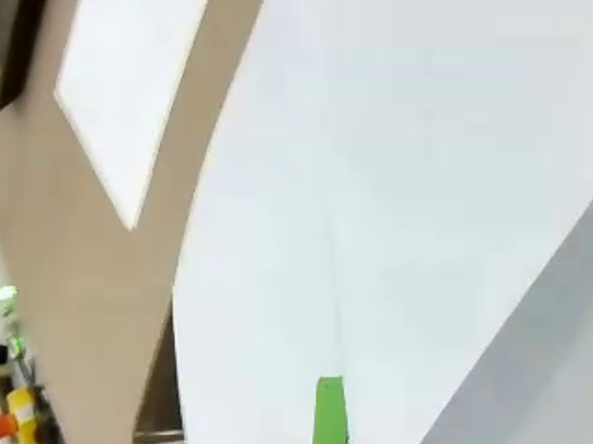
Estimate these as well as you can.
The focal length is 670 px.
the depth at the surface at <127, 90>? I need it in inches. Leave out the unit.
17.2
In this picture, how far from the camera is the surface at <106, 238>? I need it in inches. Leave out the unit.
18.1
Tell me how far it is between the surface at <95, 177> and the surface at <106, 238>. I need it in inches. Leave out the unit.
2.0
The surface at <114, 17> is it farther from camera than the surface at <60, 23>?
No
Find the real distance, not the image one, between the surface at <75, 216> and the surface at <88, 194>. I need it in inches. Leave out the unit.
1.3
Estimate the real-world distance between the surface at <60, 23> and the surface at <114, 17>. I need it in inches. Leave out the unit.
5.3
